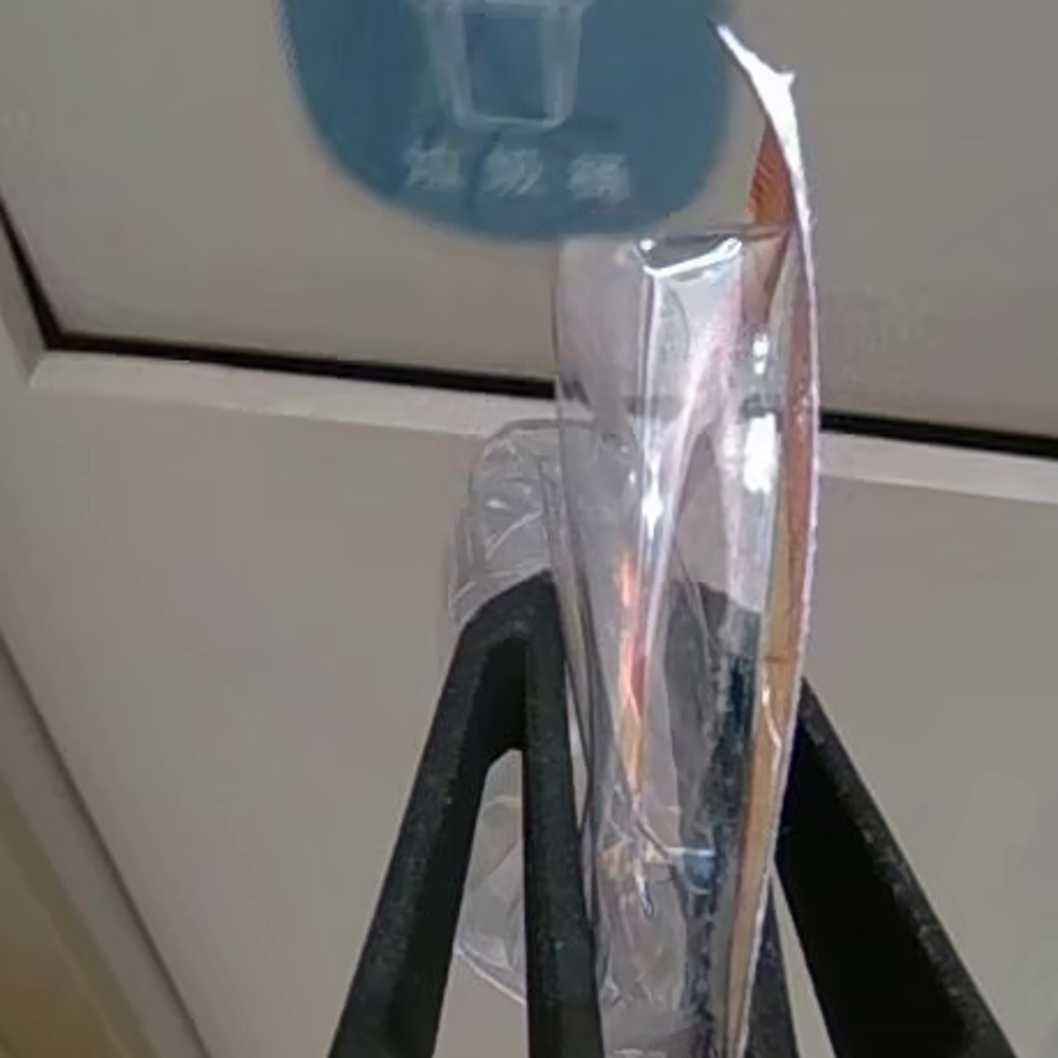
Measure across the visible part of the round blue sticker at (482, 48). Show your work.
Physical size: about 9.4 cm
Opposite edges: (289, 48), (717, 48)
Size in pixels = 717 - 289 = 428 px
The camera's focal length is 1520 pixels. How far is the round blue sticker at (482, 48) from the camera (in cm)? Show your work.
Distance from the camera = focal length * physical size / size in pixels = 1520 * 9.4 / 428 = 33.4 cm
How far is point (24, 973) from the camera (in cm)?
66.3
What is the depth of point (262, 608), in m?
0.489
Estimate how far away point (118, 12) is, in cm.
33.6
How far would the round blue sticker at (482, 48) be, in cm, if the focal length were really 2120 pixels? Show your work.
Distance from the camera = focal length * physical size / size in pixels = 2120 * 9.4 / 428 = 46.6 cm
